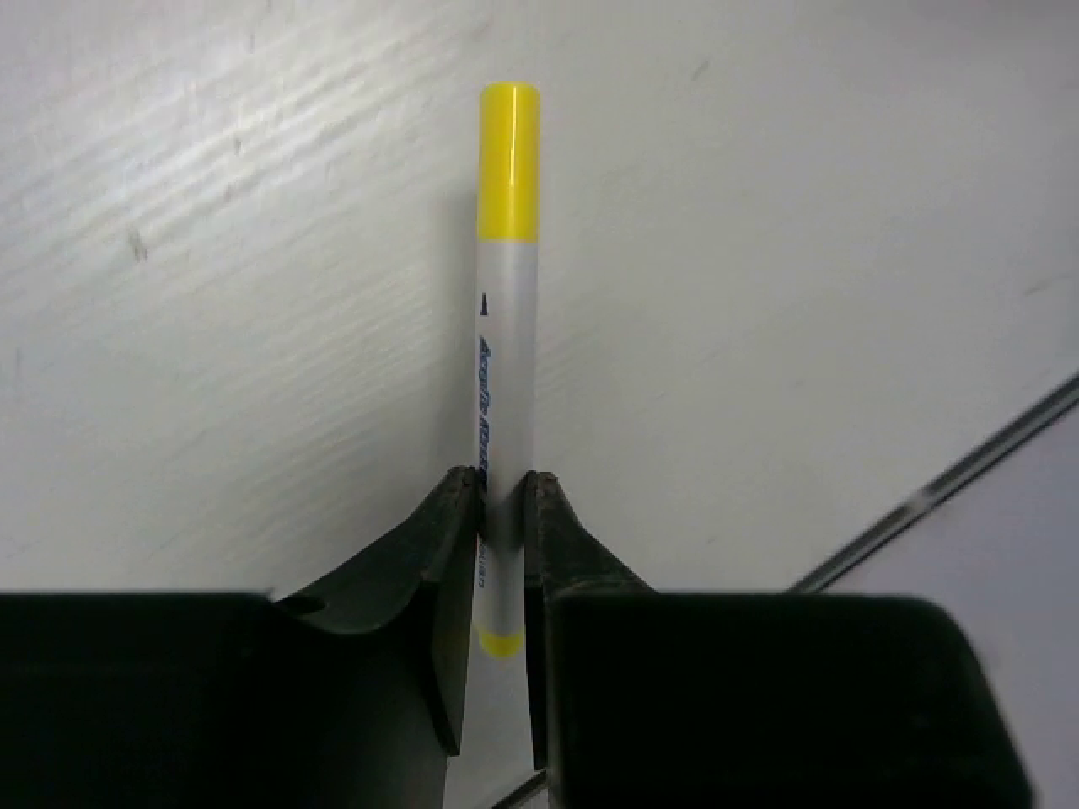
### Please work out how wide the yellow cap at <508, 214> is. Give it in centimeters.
1

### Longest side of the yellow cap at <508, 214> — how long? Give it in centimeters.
3

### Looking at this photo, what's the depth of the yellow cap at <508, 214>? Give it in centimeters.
13

